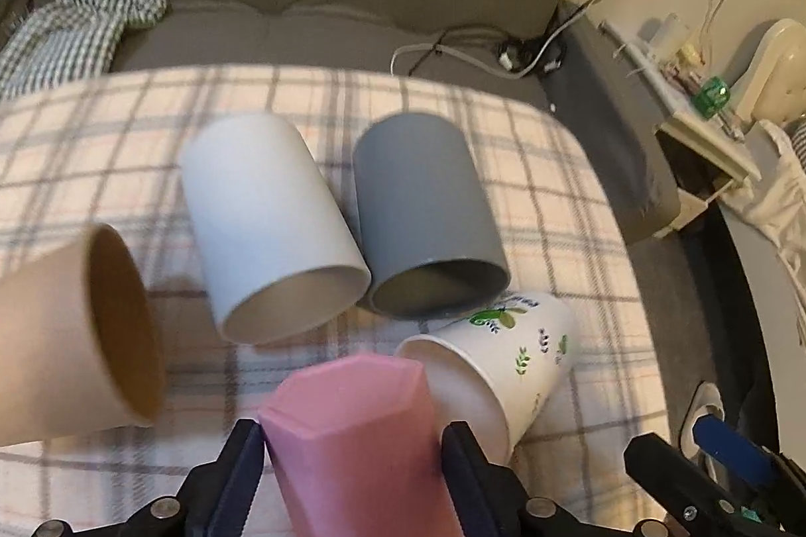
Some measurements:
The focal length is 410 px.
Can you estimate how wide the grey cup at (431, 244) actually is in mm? 66
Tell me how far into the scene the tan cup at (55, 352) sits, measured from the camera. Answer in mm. 111
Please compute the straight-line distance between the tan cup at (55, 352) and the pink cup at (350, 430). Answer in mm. 101
